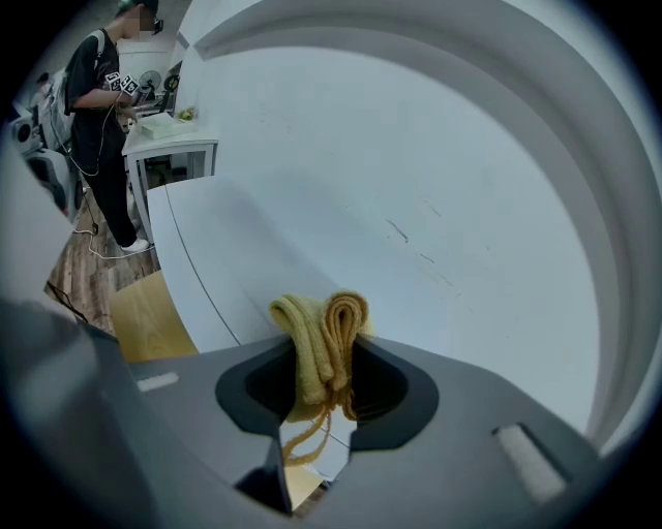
I'd like to know the distance between the folded yellow cloth at (321, 340) and the surface at (240, 176). Measure in m. Tell me briefly.
Answer:
Best guess: 0.915 meters.
Quick one: depth of the folded yellow cloth at (321, 340), in m? Tell me briefly.
Answer:
It's 0.075 meters away.
what's the gap in depth from the surface at (433, 207) to the surface at (299, 167)
Measure in m. Tell me briefly.
Answer:
The gap is 0.164 meters.
What's the depth to the surface at (352, 342), in m? Tell me briefly.
Answer:
Estimated at 0.077 meters.
Give me the range from the camera to the surface at (359, 344). Measure in m. Tell me briefly.
Answer:
0.072 meters, roughly.
What's the distance from my viewpoint to the surface at (240, 176), in m? Tell me briefly.
Answer:
The depth is 0.692 meters.
Compare the depth of the surface at (300, 396) and the surface at (437, 144); which is closer to the camera? Tell me briefly.
Answer:
Pretty sure it's the surface at (300, 396).
How far apart are the surface at (300, 396) and the surface at (433, 207) in real space, point to point, in m? Tell me briefly.
Answer:
It comes to 0.405 meters.
